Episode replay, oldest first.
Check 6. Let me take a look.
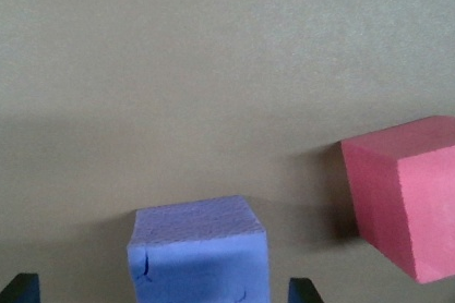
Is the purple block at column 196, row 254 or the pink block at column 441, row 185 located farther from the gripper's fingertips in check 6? the pink block
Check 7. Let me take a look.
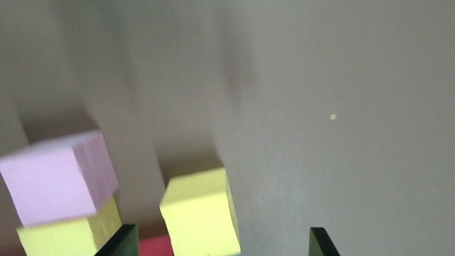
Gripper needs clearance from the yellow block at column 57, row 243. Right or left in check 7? right
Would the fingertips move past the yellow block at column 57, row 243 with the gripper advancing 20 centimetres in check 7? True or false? true
